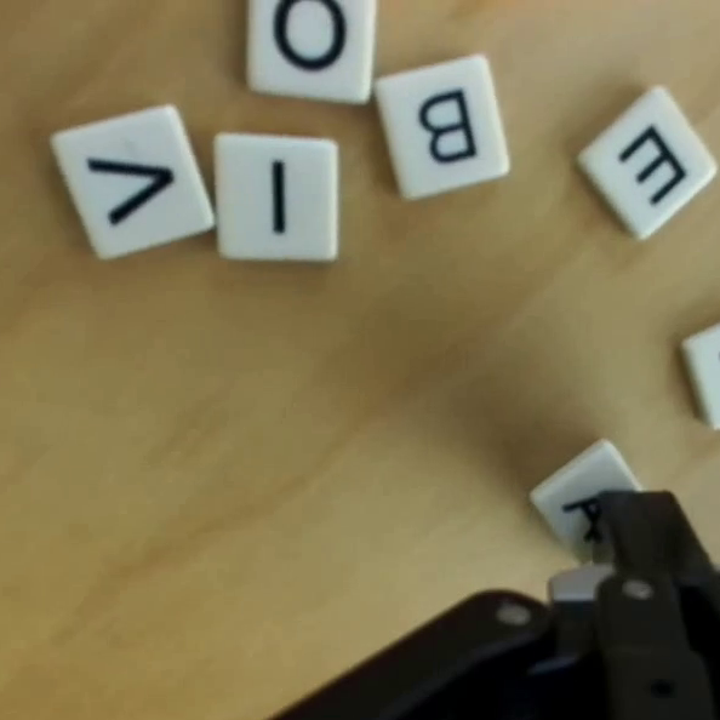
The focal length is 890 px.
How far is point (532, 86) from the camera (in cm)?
14.8
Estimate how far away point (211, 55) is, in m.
0.135
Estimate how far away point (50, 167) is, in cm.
13.4
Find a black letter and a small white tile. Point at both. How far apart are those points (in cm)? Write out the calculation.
Black letter: at (301, 62), depth ≈ 13.4 cm
Small white tile: at (123, 155), depth ≈ 13.2 cm
Gap across the image ≈ 3.0 cm
Depth gap = 13.4 - 13.2 = 0.2 cm
Distance = sqrt(gap across the image^2 + depth gap^2) = sqrt(3.0^2 + 0.2^2) = 3.0 cm
